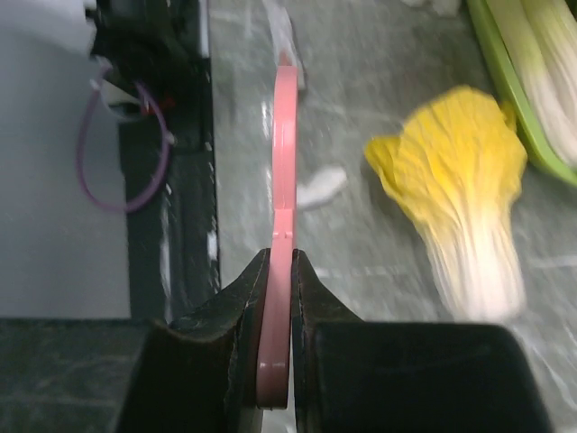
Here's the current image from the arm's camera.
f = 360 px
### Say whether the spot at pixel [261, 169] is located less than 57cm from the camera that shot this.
yep

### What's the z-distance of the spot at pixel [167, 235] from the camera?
43.2cm

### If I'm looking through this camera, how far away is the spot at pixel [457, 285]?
30.6cm

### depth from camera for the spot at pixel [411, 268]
37.7cm

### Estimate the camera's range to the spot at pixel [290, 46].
39.9cm

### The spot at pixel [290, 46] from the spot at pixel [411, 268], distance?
28.0cm

